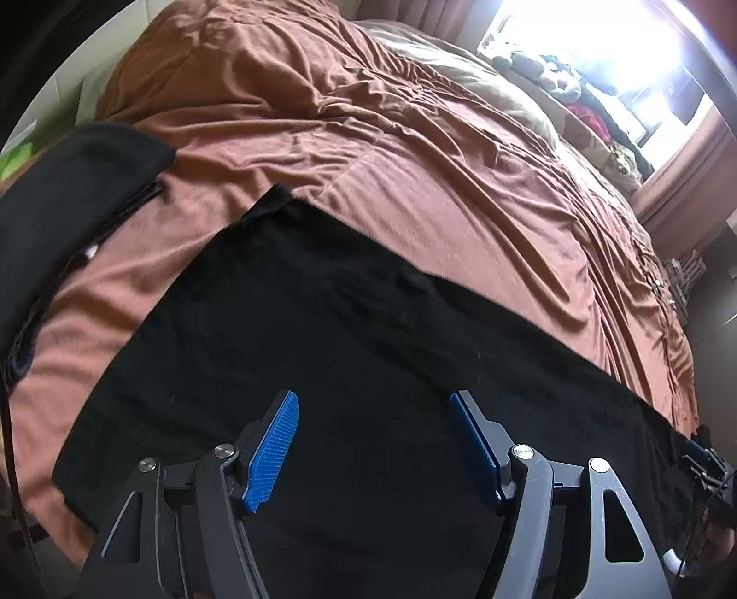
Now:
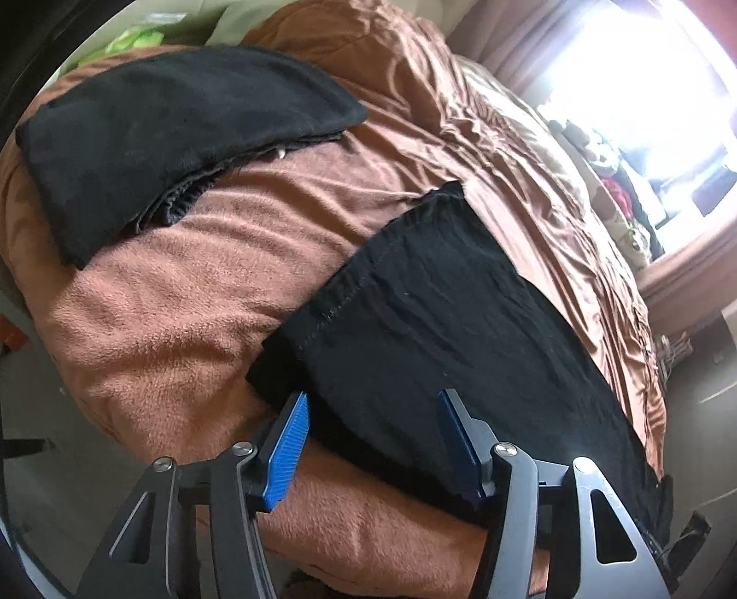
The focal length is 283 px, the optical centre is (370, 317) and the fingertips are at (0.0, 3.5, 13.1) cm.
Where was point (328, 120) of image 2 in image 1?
[113, 197]
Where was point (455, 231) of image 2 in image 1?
[281, 258]
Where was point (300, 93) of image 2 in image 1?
[96, 176]
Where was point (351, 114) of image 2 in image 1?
[144, 168]
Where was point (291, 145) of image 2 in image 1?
[97, 237]
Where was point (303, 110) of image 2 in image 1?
[89, 202]
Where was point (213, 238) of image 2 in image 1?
[44, 380]
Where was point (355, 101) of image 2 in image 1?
[162, 143]
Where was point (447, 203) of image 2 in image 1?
[256, 227]
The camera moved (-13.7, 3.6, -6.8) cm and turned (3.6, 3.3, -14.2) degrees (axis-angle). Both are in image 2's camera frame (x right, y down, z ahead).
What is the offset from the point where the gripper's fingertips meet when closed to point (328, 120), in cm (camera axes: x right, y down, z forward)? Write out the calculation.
Match in image 1: (113, 197)
Lens distortion: too large to triangulate
Estimated depth ≈ 19.2 cm
Right of the camera ≈ -3.5 cm
Down from the camera ≈ -16.4 cm
From the fingertips = (right, down, depth) - fingertips = (-3.5, -16.4, 19.2) - (0.0, 3.5, 13.1) = (-3.5, -19.9, 6.1) cm
Between the fingers? no
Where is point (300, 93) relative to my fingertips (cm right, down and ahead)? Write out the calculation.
Match in image 1: (96, 176)
Lens distortion: too large to triangulate
Estimated depth ≈ 18.3 cm
Right of the camera ≈ -6.2 cm
Down from the camera ≈ -19.5 cm
From the fingertips = (right, down, depth) - fingertips = (-6.2, -19.5, 18.3) - (0.0, 3.5, 13.1) = (-6.2, -23.0, 5.2) cm
Between the fingers? no
